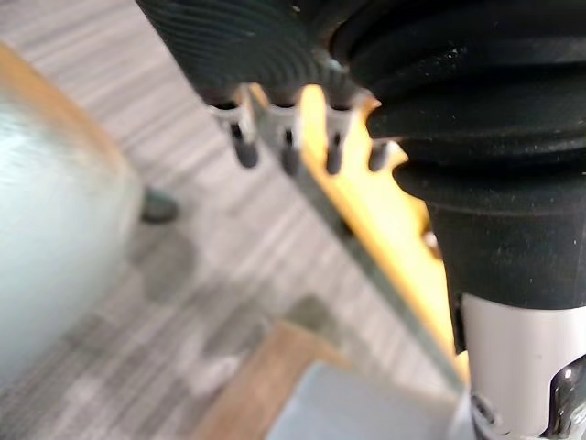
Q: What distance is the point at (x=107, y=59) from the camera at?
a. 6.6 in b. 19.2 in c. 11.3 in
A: b.
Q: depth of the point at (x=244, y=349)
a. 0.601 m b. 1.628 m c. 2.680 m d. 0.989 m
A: a.
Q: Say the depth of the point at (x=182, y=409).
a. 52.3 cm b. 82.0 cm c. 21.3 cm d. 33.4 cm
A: a.
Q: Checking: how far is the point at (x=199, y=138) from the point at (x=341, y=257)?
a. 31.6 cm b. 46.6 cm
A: b.
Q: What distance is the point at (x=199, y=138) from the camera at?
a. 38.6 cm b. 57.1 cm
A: b.
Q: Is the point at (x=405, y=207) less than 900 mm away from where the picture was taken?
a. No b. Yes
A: b.
